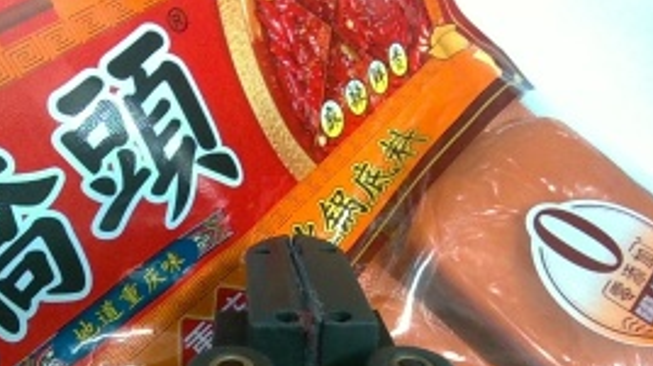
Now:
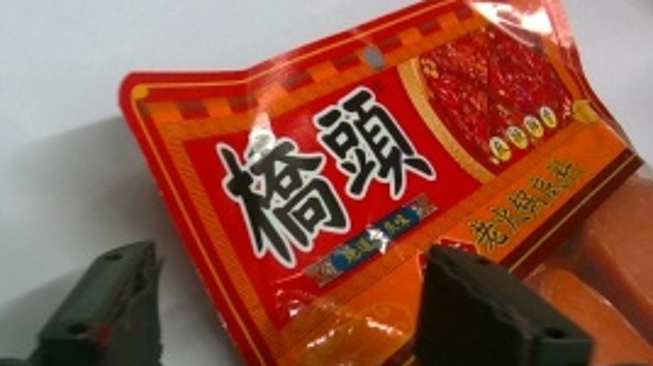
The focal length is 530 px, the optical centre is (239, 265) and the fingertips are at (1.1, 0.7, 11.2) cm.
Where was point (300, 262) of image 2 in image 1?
[5, 359]
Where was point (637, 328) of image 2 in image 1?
[471, 343]
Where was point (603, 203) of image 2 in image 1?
[435, 183]
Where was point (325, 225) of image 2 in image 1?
[50, 293]
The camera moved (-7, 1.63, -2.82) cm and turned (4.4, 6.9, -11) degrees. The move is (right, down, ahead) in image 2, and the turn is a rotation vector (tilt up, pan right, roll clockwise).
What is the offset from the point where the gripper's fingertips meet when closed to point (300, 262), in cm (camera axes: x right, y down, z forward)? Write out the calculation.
In image 1: (5, 359)
Lens distortion: small
Corrected for the turn = (5, 359) rotated by (-4.4, -6.9, 11) degrees = (-99, 352)
Disparity in x = -99 - 300 = -399 px
Pixels from centre = -99 - 239 = -338 px
Depth = (focal length * move right - pixels from centre * move ahead) / disparity = (530 * (-7) - (-338) * (-2.82)) / (-399) = (-3710 - 953.16) / (-399) = -4663.16 / (-399) = 11.7 cm
Right of the camera = (x - centre x) * depth / focal length = (300 - 239) * 11.7 / 530 = 1.3 cm
Down from the camera = (y - centre y) * depth / focal length = (262 - 265) * 11.7 / 530 = -0.1 cm
Offset = (right, down, depth) - fingertips = (1.3, -0.1, 11.7) - (1.1, 0.7, 11.2) = (0.2, -0.8, 0.5) cm
Between the fingers? maybe
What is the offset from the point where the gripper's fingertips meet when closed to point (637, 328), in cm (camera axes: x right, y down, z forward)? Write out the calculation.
In image 1: (471, 343)
Lens distortion: small
Corrected for the turn = (471, 343) rotated by (-4.4, -6.9, 11) degrees = (380, 417)
Disparity in x = 380 - 637 = -257 px
Pixels from centre = 380 - 239 = 141 px
Depth = (focal length * move right - pixels from centre * move ahead) / disparity = (530 * (-7) - 141 * (-2.82)) / (-257) = (-3710 - (-397.62)) / (-257) = -3312.38 / (-257) = 12.9 cm
Right of the camera = (x - centre x) * depth / focal length = (637 - 239) * 12.9 / 530 = 9.7 cm
Down from the camera = (y - centre y) * depth / focal length = (328 - 265) * 12.9 / 530 = 1.5 cm
Offset = (right, down, depth) - fingertips = (9.7, 1.5, 12.9) - (1.1, 0.7, 11.2) = (8.6, 0.8, 1.7) cm
Between the fingers? no
